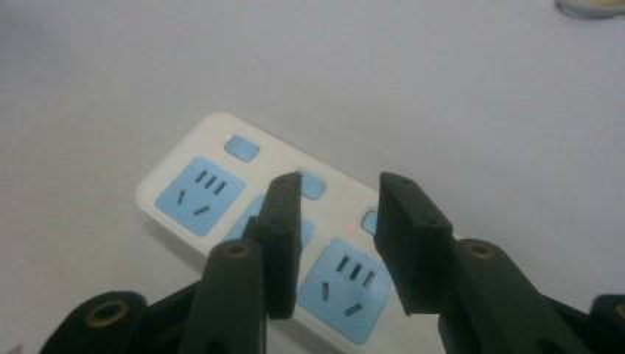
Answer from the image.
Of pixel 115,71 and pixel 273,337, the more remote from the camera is pixel 115,71.
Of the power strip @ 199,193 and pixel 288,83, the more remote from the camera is pixel 288,83.
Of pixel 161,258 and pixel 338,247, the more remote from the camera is pixel 161,258.
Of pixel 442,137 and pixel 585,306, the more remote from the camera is pixel 442,137.
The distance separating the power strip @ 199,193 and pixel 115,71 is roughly 6.1 in.
